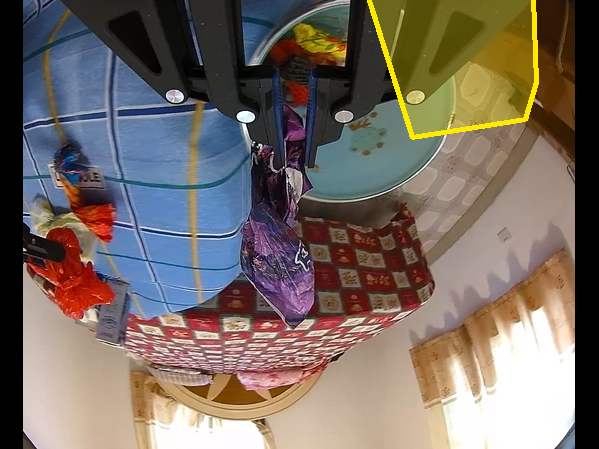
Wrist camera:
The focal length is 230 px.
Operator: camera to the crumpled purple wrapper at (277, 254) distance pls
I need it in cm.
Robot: ~14.1 centimeters
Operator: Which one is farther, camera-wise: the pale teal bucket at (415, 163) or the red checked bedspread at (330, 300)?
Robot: the red checked bedspread
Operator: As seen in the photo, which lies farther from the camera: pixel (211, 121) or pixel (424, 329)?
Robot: pixel (424, 329)
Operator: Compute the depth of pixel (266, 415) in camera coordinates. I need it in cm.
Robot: ~178.3 centimeters
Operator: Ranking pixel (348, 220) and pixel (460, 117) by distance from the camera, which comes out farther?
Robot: pixel (348, 220)
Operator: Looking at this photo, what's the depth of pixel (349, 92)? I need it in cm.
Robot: ~6.4 centimeters
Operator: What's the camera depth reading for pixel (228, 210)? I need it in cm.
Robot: ~24.1 centimeters
